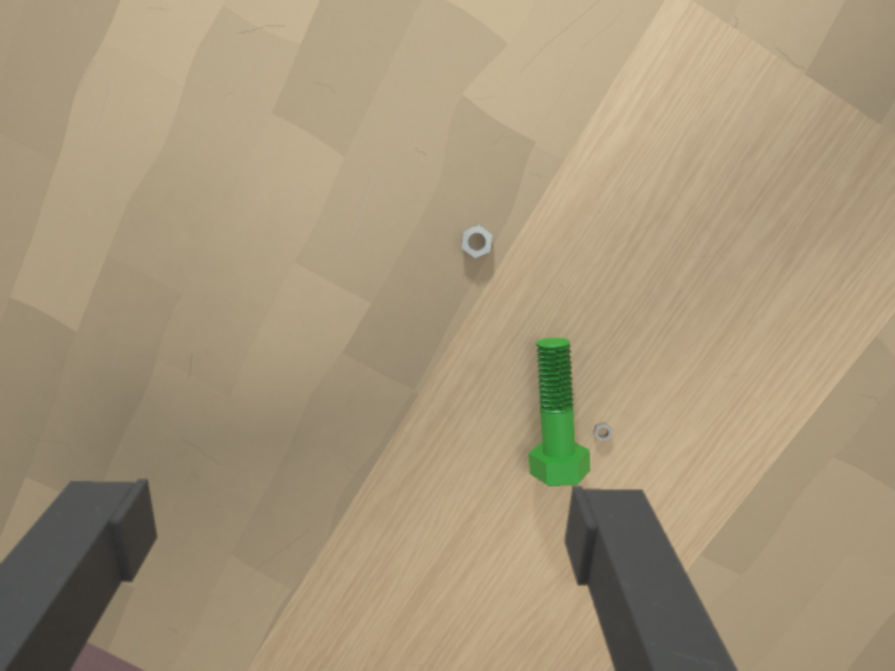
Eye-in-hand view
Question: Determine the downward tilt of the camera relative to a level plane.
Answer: 77°

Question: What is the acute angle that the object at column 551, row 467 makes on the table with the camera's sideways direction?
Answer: 85°

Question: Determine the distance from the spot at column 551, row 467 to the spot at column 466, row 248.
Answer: 0.134 m

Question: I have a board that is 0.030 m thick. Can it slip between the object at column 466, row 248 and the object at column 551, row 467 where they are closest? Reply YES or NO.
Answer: YES

